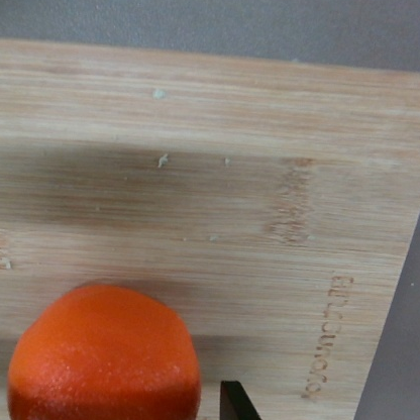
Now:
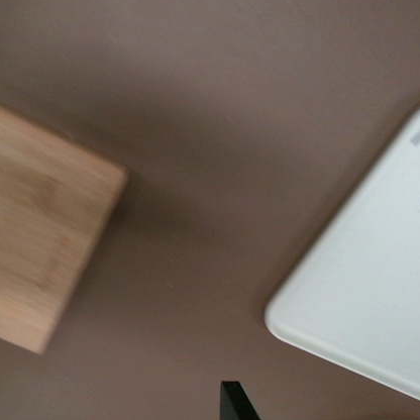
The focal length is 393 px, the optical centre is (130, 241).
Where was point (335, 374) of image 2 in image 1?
out of view
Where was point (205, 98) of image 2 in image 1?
out of view
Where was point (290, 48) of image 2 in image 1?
out of view
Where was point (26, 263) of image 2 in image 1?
[268, 360]
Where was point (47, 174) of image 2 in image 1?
[283, 152]
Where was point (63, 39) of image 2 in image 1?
out of view
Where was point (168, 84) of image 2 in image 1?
out of view
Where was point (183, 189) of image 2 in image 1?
out of view
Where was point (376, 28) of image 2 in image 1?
out of view
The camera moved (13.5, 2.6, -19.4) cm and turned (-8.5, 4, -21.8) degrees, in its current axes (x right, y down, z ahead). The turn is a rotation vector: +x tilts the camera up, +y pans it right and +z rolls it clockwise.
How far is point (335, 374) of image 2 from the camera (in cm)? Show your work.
Same point in image 1: out of view, so can't triangulate
Depth ≈ 43.7 cm
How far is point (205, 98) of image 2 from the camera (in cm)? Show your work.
Same point in image 1: out of view, so can't triangulate
Depth ≈ 31.8 cm
